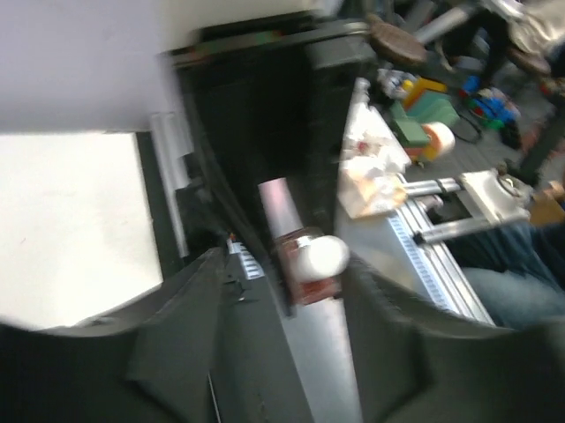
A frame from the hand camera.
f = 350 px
the white cap located at column 322, row 259 distance (gripper tips) (meters) ... 0.022
